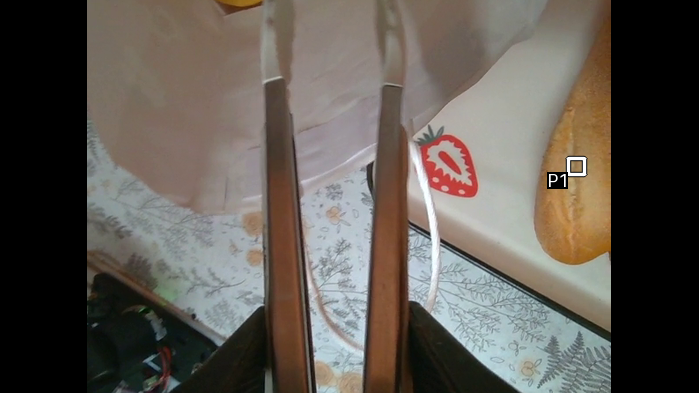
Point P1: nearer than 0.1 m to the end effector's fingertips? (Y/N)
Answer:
N.
